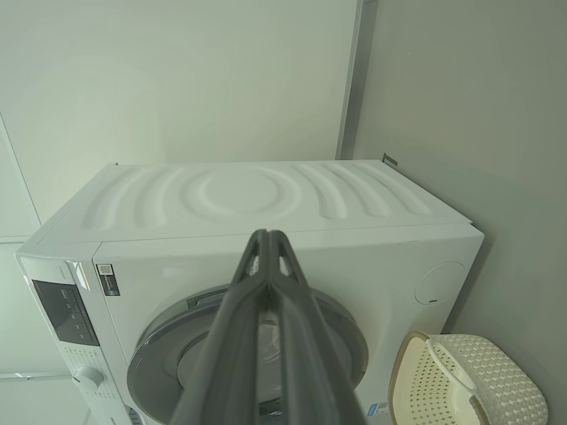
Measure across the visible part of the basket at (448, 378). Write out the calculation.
Real size ~ 22.5 cm
Endpoints: (391, 378), (529, 378)
Size in pixels = 529 - 391 = 138 px
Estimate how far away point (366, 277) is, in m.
0.480
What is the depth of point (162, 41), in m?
0.811
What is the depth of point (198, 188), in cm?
60.9
